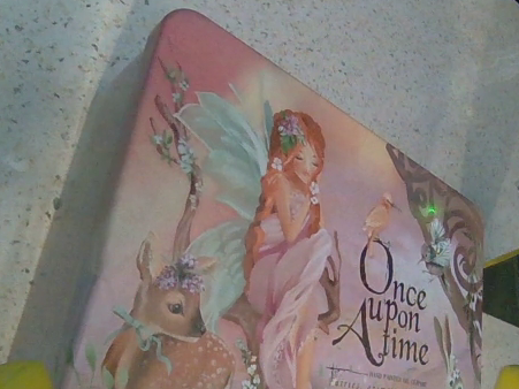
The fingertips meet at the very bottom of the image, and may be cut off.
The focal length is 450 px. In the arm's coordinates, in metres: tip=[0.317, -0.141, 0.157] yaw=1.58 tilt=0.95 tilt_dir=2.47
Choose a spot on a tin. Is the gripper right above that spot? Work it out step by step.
Tin: pixel (287, 234)
Where the gripper would land: (143, 364)
Gap right in the picture ~ 0.060 m
Gap up in the picture ~ 0.048 m
Picture right, in the arm's axes = (cos(yaw), sin(yaw)) = (cos(1.58), sin(1.58)) = (-0.009, 1.000)
Picture up, in the arm's axes = (-sin(yaw), cos(yaw)) = (-1.000, -0.009)
Move = gap right * picture right + gap up * picture up = 0.060 * (-0.009, 1.000) + 0.048 * (-1.000, -0.009) = (-0.049, 0.060) m
Target = tip + move = (0.317, -0.141) + (-0.049, 0.060) = (0.268, -0.081) m
Distance to move = sqrt((-0.049)**2 + 0.060**2) = 0.077 m
Lined up (within 0.02 m)? 0.077 >= 0.02, so no
